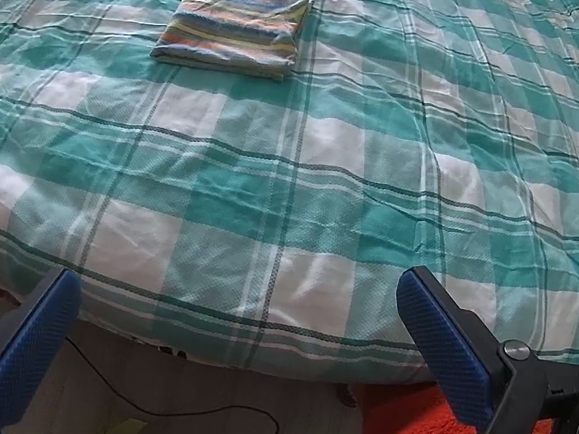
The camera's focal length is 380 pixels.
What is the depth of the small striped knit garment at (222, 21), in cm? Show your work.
True span ≈ 18.8 cm
Opposite edges: (175, 11), (296, 37)
Span in pixels = √((296 − 175)² + (37 − 11)²) = 124 px
Depth = focal length × true span ÷ span in pixels = 380 × 18.8 ÷ 124 = 57.6 cm
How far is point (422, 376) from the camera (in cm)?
30.2
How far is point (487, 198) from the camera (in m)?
0.398
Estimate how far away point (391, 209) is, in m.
0.380
